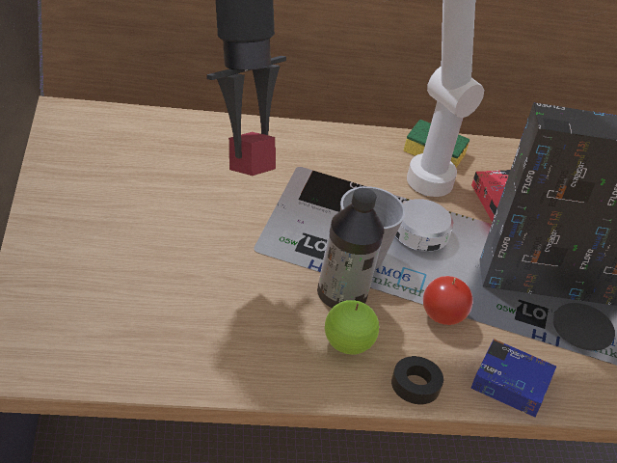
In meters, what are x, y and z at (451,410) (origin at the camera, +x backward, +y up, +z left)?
(-1.304, -0.223, -0.178)

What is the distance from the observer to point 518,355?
1.35 m

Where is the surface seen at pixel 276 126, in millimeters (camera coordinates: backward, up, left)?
(-1701, 170, 52)

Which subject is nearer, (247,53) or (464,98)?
(247,53)

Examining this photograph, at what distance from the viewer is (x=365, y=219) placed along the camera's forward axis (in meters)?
1.32

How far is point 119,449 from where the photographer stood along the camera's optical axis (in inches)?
77.96

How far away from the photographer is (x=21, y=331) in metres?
1.30

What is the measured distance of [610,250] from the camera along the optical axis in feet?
4.67

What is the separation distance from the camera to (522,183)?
135.8cm

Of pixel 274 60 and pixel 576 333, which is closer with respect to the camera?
pixel 274 60

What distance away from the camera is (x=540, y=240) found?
141.9 cm

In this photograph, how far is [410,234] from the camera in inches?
59.15

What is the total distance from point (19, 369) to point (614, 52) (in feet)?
3.93

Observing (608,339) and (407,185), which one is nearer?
(608,339)

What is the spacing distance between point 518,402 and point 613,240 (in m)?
0.27

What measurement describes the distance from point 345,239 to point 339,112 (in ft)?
2.15

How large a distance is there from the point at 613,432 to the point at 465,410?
0.19 m

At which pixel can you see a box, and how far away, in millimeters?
[514,377], 1324 millimeters
